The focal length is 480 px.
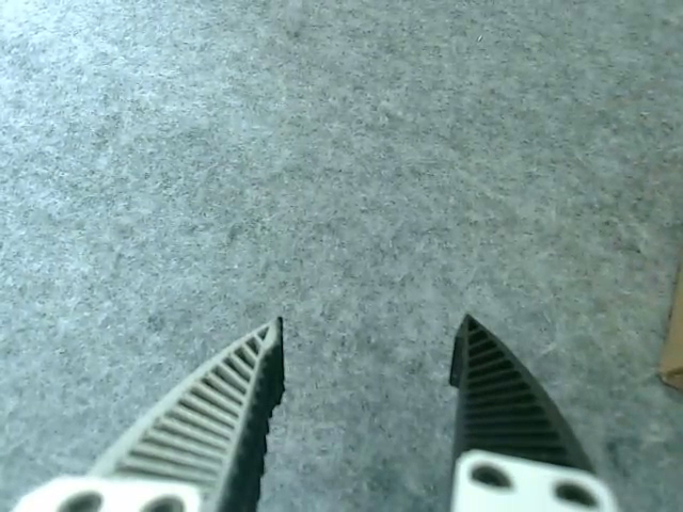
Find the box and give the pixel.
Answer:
(674, 346)

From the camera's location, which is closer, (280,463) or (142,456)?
(142,456)

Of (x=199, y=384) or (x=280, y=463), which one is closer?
(x=199, y=384)

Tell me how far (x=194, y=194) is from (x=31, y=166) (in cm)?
6.1

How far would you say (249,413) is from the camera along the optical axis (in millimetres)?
96

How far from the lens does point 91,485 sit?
0.074 metres

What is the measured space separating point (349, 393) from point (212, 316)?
0.055 metres

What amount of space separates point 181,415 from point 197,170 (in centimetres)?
11.1

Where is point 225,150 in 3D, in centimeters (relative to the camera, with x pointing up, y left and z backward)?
(4.1, 4.1, -18.8)

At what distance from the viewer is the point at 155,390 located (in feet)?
0.530

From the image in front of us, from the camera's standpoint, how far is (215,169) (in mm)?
185

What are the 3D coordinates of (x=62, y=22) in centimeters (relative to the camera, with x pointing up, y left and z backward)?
(9.3, 10.8, -19.4)

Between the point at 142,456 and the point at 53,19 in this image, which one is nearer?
the point at 142,456

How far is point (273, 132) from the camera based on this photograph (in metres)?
0.193

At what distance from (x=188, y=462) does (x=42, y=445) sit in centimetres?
10.1

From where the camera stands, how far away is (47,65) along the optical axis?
19.1 centimetres

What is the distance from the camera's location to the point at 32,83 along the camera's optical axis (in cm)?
18.9

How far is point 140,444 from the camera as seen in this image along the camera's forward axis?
0.288 feet
